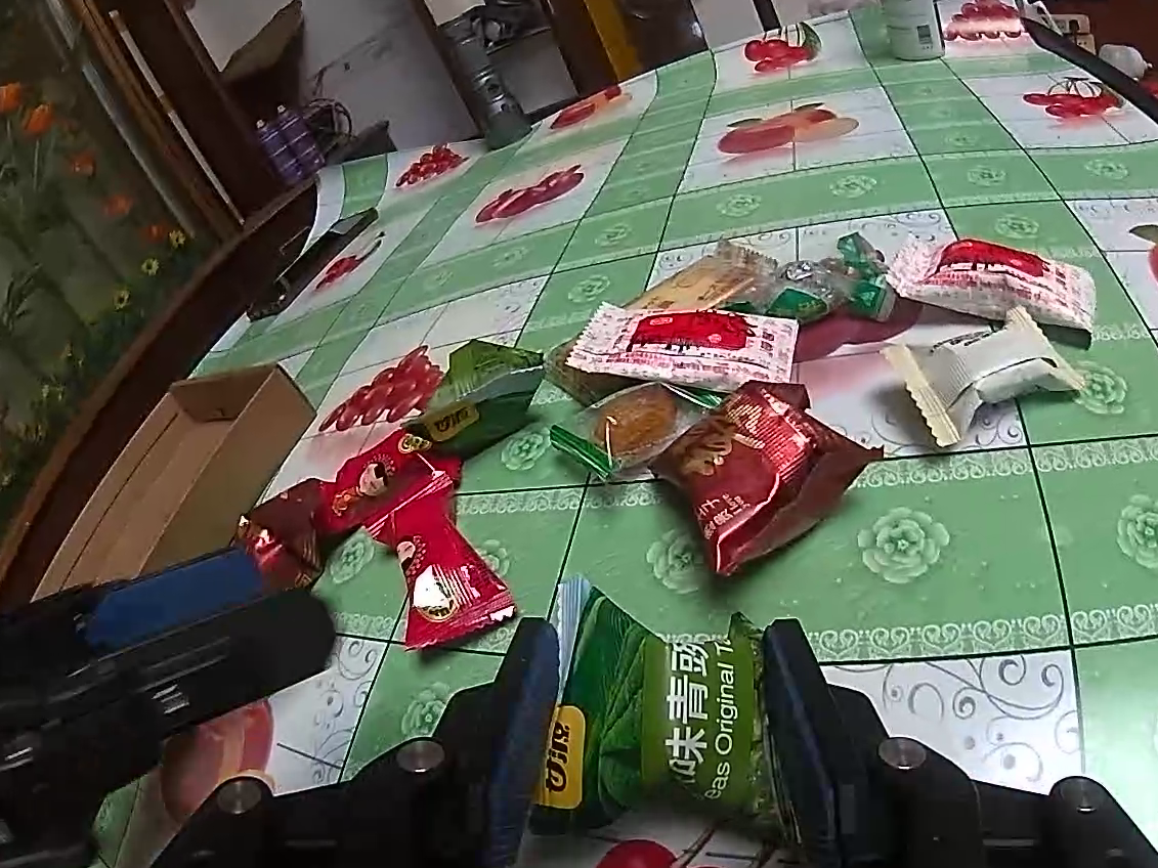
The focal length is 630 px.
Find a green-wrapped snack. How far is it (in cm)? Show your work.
Location: (482, 399)
Edge pixels: (448, 454), (516, 348)
Size in the image = sqrt((516 - 448)**2 + (454 - 348)**2) = 126 px
Real size ~ 4.6 cm
Distance = focal length * real size / size in the image = 630 * 4.6 / 126 = 23.0 cm
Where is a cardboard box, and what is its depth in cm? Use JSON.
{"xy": [191, 427], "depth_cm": 39.6}
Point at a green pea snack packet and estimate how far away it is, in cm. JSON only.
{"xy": [652, 723], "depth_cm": 11.2}
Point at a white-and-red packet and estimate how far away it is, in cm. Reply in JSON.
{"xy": [983, 278], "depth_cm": 17.8}
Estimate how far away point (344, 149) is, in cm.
142.1
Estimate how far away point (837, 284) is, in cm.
20.7
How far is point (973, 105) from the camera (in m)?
0.31
